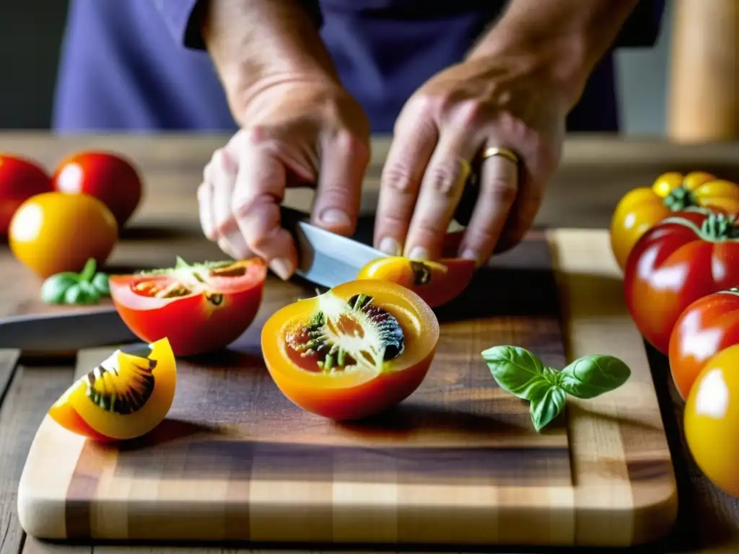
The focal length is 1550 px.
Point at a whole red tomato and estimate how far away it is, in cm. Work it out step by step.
Location: (102, 181)
Edge pixels: (60, 163), (141, 198)
Size in the image = sqrt((141 - 60)**2 + (198 - 163)**2) = 88 px
Physical size ~ 5.4 cm
Distance = focal length * physical size / size in the image = 1550 * 5.4 / 88 = 95.1 cm
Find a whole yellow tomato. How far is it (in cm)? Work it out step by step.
Location: (61, 232)
Edge pixels: (8, 237), (117, 227)
Size in the image = sqrt((117 - 8)**2 + (237 - 227)**2) = 109 px
Physical size ~ 6.3 cm
Distance = focal length * physical size / size in the image = 1550 * 6.3 / 109 = 89.6 cm
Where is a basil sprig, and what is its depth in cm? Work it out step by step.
Location: (551, 379)
Edge pixels: (493, 376), (625, 381)
Size in the image = sqrt((625 - 493)**2 + (381 - 376)**2) = 132 px
Physical size ~ 6.1 cm
Distance = focal length * physical size / size in the image = 1550 * 6.1 / 132 = 71.6 cm
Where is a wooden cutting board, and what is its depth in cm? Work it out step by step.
Location: (400, 451)
Edge pixels: (19, 495), (652, 394)
Size in the image = sqrt((652 - 19)**2 + (495 - 394)**2) = 641 px
Physical size ~ 28.4 cm
Distance = focal length * physical size / size in the image = 1550 * 28.4 / 641 = 68.7 cm
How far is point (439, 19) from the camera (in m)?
1.06
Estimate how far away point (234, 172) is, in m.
0.86
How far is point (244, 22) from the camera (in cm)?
95.6
